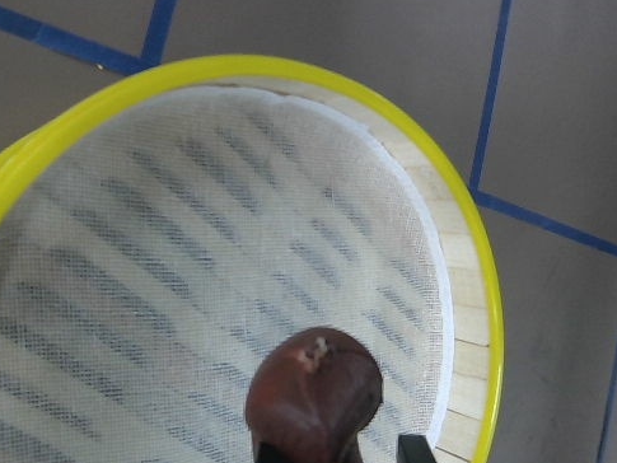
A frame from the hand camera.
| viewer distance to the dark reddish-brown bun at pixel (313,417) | 13.7 cm |
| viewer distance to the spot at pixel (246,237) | 28.0 cm |
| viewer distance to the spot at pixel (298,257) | 28.9 cm |
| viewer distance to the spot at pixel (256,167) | 27.9 cm |
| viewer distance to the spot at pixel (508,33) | 44.3 cm |
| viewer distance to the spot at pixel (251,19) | 32.5 cm |
